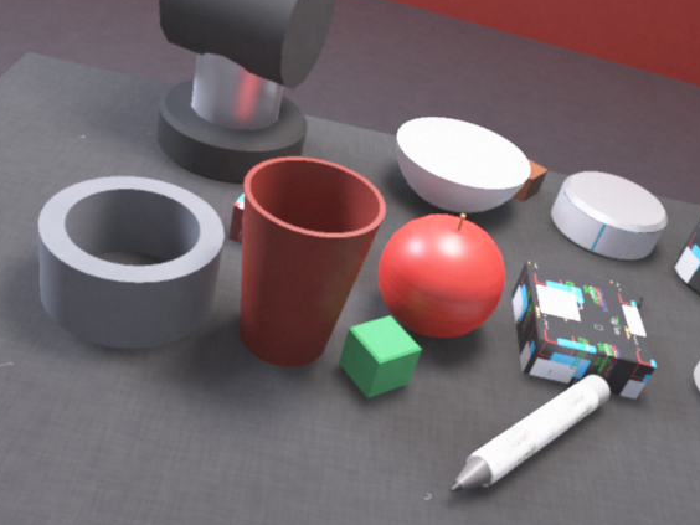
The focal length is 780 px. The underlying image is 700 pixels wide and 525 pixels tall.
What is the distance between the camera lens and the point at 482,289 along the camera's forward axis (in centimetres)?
45.8

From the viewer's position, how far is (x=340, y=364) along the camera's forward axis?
456mm

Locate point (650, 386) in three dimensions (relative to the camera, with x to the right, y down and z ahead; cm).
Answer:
(19.3, 8.0, 50.7)

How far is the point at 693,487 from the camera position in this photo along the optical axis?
443mm

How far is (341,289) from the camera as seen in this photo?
0.416m

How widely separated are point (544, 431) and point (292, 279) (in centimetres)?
16.2

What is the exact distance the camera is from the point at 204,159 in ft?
1.886

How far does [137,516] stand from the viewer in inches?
13.70

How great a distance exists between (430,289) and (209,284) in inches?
5.02

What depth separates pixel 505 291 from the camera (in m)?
0.557

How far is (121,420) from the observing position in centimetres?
38.9

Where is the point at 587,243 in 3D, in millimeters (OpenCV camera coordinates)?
(186, -14, 617)

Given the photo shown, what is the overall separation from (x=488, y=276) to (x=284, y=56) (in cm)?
20.8

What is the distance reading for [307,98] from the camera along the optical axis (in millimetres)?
2793

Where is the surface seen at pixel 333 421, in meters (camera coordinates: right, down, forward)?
(-0.009, 0.086, 0.421)

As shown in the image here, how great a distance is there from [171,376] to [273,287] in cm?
7.7
